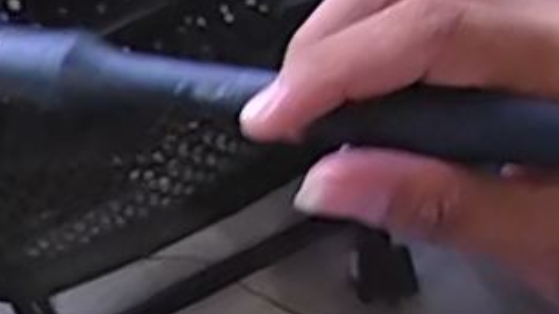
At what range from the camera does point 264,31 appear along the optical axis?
861 millimetres

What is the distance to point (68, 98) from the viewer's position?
0.978ft

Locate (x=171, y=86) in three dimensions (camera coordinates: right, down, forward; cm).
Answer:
(-3.1, -2.0, 28.8)

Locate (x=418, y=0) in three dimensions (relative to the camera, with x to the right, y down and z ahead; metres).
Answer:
(0.033, -0.038, 0.253)

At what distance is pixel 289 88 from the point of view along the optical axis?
255mm

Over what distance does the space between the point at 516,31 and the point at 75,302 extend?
1.250 metres

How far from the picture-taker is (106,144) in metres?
0.917

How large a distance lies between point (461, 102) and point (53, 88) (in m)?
0.119

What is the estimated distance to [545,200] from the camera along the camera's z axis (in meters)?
0.262

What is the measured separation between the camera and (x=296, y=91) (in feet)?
0.835

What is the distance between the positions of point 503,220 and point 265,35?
24.38 inches

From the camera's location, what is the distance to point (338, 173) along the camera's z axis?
25.5 centimetres

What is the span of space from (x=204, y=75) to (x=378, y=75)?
0.057 meters

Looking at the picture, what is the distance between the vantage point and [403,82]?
0.826 ft

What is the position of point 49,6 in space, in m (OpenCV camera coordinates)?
(-0.200, -0.132, 0.874)

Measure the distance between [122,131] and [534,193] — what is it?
2.225 ft

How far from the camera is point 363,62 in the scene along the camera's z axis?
0.814 feet
